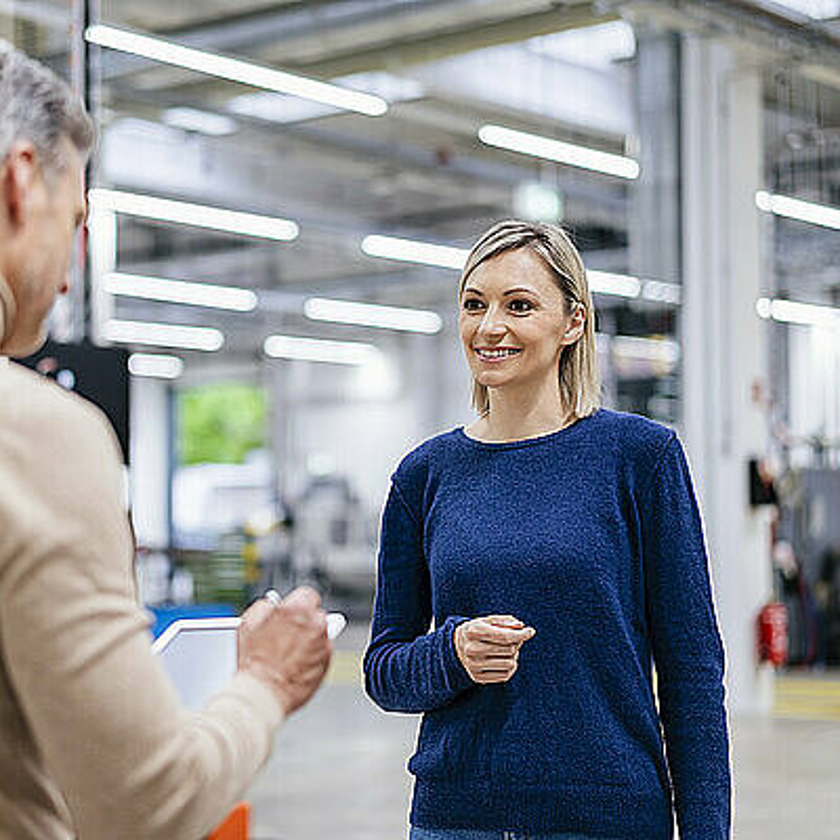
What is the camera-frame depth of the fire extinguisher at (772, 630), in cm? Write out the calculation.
Edges: (773, 600), (773, 667)
Physical size parallel to the image plane ≈ 35.9 cm
Apparent size = 667 - 600 = 67 px
Focal length ≈ 1560 px
Depth = focal length · physical size / apparent size = 1560 · 35.9 / 67 = 835.9 cm
